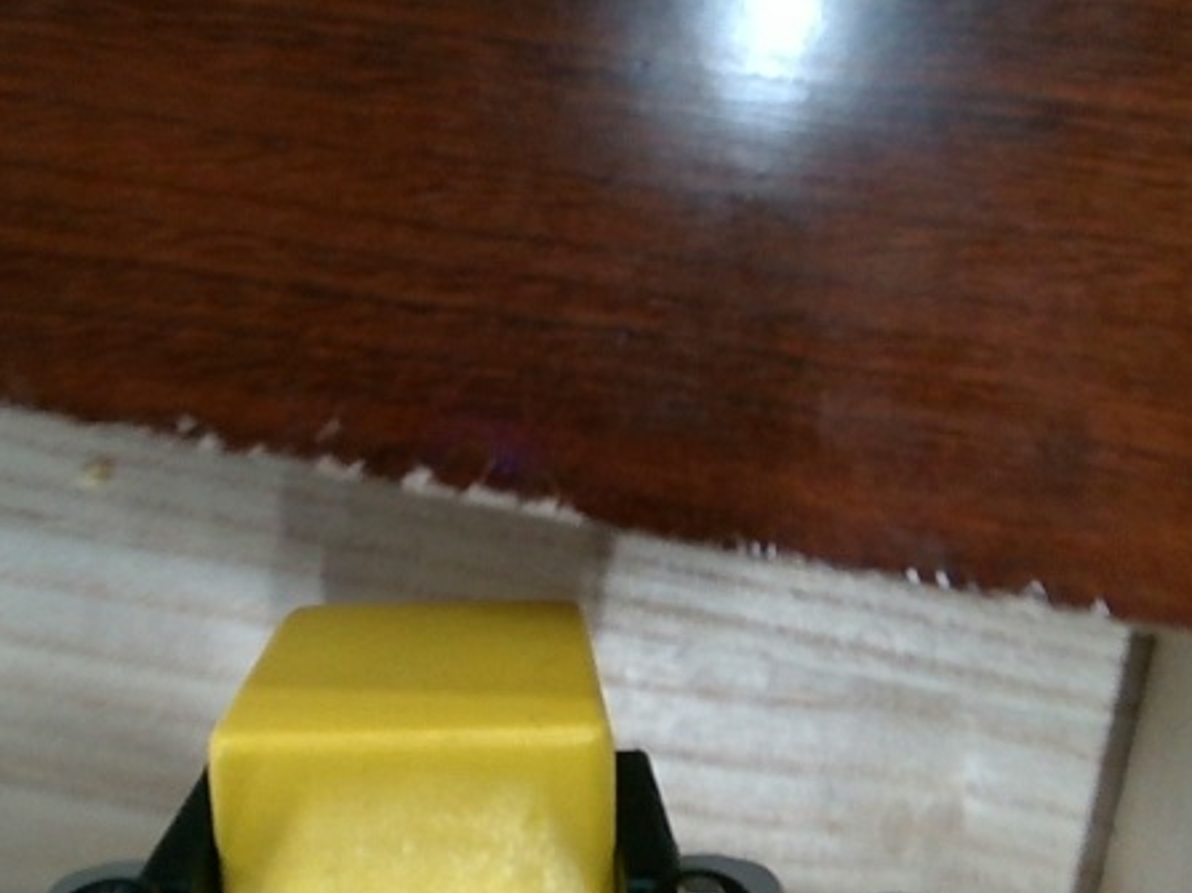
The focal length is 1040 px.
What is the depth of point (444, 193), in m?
0.117
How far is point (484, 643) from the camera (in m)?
0.154
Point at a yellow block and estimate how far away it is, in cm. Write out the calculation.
Location: (412, 769)
Edge pixels: (217, 833), (612, 833)
Size in the image = 612 - 217 = 395 px
Real size ≈ 4.9 cm
Distance = focal length * real size / size in the image = 1040 * 4.9 / 395 = 12.9 cm
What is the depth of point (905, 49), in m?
0.114
